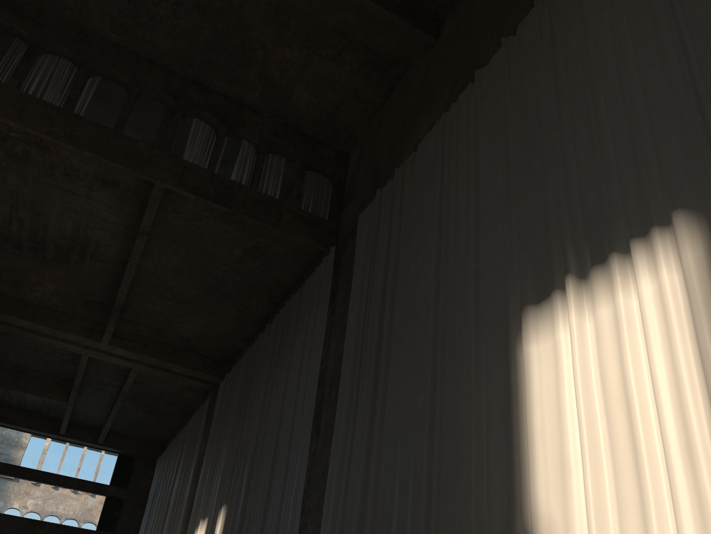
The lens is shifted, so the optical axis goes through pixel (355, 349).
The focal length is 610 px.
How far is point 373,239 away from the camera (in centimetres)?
997

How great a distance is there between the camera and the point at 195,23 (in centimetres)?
1121

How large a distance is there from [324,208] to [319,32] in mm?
3364

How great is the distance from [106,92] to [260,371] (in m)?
8.10

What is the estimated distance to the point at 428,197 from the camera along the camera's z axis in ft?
28.2

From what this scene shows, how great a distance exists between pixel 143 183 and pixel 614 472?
10.5 metres

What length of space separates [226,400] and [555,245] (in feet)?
40.3

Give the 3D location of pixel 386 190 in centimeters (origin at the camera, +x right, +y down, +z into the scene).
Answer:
(52, -267, 1023)

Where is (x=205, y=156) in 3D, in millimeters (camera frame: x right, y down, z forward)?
(-2979, -3830, 12094)

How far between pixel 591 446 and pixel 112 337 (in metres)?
15.1

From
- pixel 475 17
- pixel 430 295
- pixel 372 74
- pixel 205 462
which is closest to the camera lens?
pixel 430 295

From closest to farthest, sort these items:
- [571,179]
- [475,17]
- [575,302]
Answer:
[575,302] → [571,179] → [475,17]

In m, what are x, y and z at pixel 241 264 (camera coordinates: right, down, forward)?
(-2.59, -1.93, 13.86)

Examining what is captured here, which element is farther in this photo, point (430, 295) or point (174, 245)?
point (174, 245)

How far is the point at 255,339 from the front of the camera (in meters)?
16.4

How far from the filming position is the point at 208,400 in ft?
61.6

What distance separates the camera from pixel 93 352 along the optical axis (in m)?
17.2

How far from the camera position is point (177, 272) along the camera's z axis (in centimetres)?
1437

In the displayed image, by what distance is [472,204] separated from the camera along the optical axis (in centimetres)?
727

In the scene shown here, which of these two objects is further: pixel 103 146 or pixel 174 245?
pixel 174 245

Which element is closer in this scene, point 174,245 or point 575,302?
point 575,302

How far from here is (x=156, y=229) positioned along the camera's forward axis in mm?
13056

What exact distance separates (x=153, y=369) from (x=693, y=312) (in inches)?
632
